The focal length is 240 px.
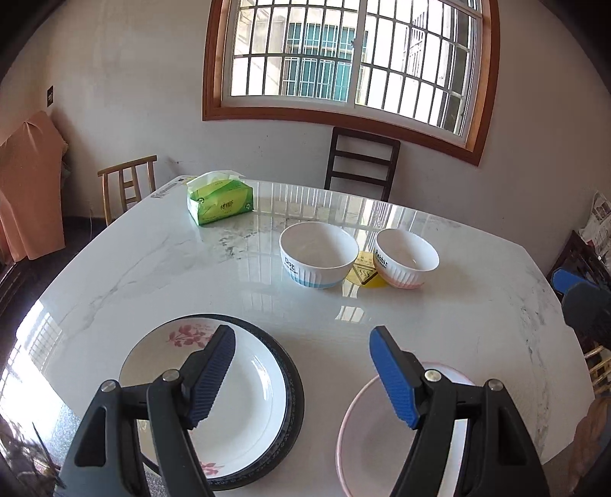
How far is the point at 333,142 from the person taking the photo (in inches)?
38.54

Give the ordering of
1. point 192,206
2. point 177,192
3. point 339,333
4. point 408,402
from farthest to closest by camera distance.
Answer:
1. point 177,192
2. point 192,206
3. point 339,333
4. point 408,402

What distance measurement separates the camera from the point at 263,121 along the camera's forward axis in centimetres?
97.1

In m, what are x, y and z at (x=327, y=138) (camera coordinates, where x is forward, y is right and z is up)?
(0.994, 0.125, 0.599)

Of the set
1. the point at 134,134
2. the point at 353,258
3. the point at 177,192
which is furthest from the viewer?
the point at 134,134

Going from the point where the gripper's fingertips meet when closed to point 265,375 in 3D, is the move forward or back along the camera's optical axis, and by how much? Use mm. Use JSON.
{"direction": "forward", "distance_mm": 72}

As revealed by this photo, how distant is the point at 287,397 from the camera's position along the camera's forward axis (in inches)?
7.17

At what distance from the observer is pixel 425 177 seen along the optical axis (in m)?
1.03

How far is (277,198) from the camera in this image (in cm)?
55.9

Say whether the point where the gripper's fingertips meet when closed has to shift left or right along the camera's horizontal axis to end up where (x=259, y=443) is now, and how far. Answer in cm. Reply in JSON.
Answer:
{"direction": "left", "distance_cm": 3.5}

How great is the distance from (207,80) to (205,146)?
1.214 ft

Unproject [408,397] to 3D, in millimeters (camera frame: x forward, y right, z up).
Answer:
(62, 35, -43)

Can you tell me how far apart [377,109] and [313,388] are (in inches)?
48.74

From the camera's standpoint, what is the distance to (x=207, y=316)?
0.24 meters

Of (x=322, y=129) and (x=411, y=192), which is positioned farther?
(x=411, y=192)

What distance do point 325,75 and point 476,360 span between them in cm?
134.4

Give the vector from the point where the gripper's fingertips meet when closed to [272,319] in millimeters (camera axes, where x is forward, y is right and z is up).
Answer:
(159, -36, -35)

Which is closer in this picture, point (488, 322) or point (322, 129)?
point (488, 322)

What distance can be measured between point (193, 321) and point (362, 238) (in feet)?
1.15

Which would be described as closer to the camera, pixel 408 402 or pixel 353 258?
pixel 408 402

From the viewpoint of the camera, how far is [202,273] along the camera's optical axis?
338mm

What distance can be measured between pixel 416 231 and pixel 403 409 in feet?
1.73

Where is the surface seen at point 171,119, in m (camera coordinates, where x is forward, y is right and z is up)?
(0.965, -0.722, 0.805)

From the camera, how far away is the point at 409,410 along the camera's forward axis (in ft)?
0.19

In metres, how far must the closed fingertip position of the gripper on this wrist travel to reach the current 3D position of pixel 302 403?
0.11

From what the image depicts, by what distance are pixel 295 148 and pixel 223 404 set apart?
1.11m

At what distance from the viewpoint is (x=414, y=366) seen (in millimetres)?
74
